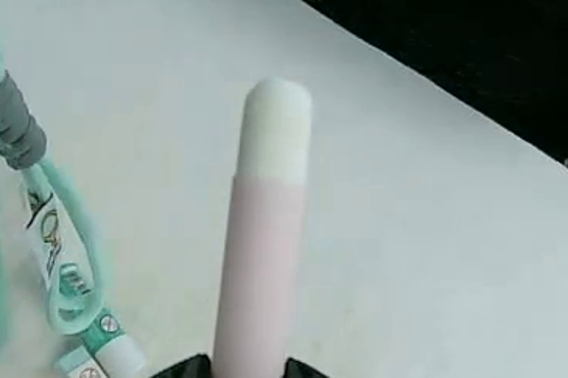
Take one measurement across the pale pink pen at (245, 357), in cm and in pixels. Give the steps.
Actual span ≈ 1.3 cm
Opposite edges: (212, 354), (285, 362)
Apparent span = √((285 − 212)² + (362 − 354)²) = 73 px
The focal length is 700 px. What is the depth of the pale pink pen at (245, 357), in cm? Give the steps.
Depth = focal length × actual span / apparent span = 700 × 1.3 / 73 = 12.5 cm
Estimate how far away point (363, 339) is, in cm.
41.0
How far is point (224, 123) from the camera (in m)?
0.438
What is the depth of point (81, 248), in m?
0.380
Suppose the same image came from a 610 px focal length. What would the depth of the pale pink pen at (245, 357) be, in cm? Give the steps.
Depth = focal length × actual span / apparent span = 610 × 1.3 / 73 = 10.9 cm
